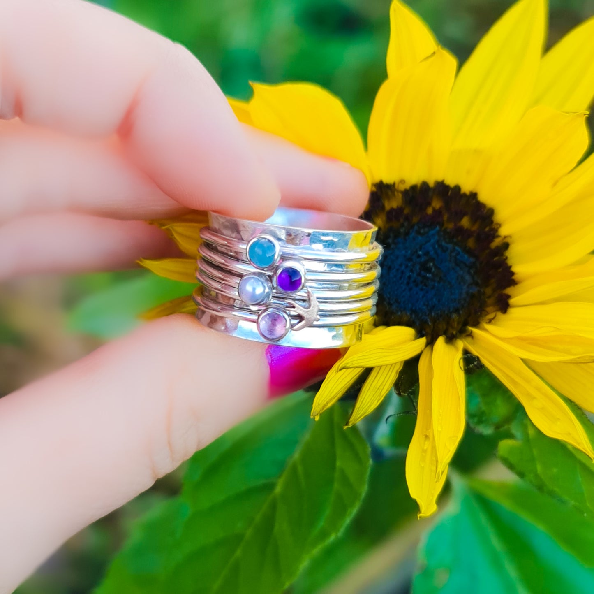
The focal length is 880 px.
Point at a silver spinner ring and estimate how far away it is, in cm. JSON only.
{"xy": [288, 277], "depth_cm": 11.3}
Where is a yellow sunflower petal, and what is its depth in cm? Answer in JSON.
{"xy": [424, 445], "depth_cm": 11.4}
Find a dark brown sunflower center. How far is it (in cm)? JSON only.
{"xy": [437, 259], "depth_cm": 13.1}
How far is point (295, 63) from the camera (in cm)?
17.2
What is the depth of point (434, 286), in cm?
12.9
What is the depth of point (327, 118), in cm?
12.7
